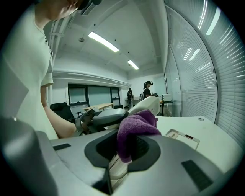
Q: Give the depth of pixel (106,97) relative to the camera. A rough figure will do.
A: 3.7 metres
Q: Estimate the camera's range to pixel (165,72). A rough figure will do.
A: 3.0 metres
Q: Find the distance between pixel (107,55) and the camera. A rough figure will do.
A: 2.7 metres
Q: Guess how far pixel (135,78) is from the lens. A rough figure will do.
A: 4.7 metres
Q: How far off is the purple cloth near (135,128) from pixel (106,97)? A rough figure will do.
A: 3.8 metres
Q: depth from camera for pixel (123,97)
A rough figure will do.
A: 4.8 metres
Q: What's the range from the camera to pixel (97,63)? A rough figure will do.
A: 2.8 metres
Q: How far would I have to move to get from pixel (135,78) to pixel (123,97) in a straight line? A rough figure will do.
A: 1.9 metres
